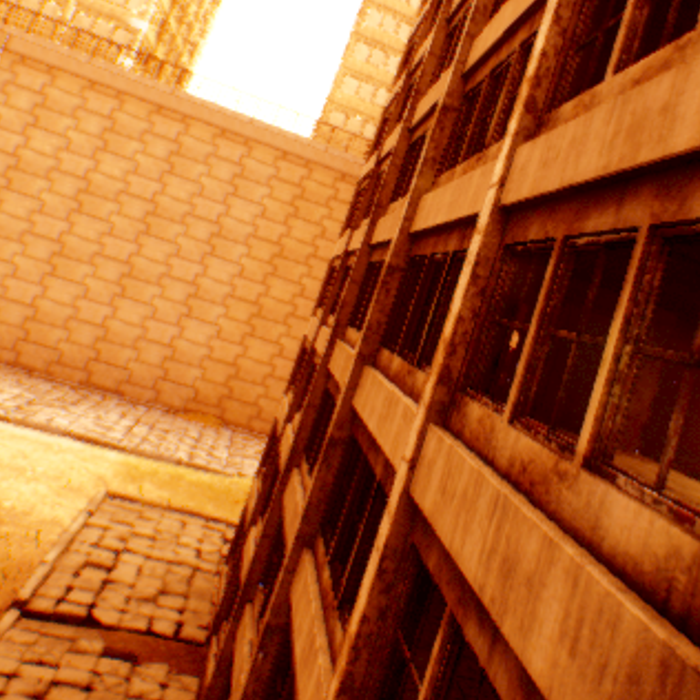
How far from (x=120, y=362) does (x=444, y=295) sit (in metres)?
39.9

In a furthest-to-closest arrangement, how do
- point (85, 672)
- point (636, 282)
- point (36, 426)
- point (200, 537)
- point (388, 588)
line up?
point (36, 426), point (200, 537), point (85, 672), point (388, 588), point (636, 282)

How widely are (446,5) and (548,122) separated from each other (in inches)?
462

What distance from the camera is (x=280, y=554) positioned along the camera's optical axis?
1589 cm

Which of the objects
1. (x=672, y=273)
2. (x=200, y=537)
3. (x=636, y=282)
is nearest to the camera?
(x=636, y=282)

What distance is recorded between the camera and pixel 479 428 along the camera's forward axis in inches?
246

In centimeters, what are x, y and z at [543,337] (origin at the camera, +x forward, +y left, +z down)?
(558, -157, -12)

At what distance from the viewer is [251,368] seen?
1856 inches

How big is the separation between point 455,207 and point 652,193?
5049 mm

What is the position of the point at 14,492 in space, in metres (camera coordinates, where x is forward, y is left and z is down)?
(29.39, 11.75, 4.72)

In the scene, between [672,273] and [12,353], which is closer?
[672,273]

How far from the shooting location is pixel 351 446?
12.2 m

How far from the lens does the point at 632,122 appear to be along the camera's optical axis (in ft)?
14.8

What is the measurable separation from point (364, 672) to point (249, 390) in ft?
132

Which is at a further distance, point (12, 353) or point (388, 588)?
point (12, 353)

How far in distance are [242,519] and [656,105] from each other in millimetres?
25144

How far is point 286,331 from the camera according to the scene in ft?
155

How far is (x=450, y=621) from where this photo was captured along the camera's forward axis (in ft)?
18.9

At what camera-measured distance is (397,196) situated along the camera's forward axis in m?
16.7

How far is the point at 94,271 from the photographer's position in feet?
149

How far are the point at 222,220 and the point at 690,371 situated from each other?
44.2m

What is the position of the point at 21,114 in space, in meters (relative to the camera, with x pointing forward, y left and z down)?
(44.05, 19.21, -14.41)

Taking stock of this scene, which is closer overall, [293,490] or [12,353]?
[293,490]
